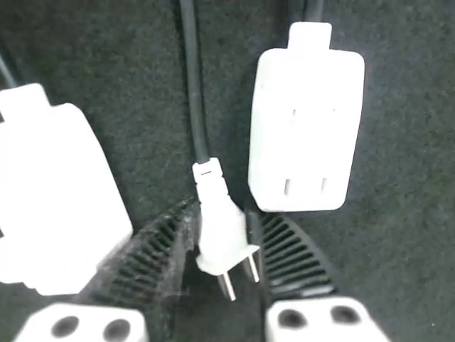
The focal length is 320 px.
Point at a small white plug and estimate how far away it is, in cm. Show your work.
Location: (225, 247)
Opposite edges: (199, 238), (245, 218)
Size in pixels = √((245 - 199)² + (238 - 218)²) = 50 px
Actual size ≈ 1.8 cm
Depth = focal length · actual size / size in pixels = 320 · 1.8 / 50 = 11.5 cm
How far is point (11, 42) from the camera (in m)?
0.089
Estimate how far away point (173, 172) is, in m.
0.112
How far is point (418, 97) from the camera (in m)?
0.122
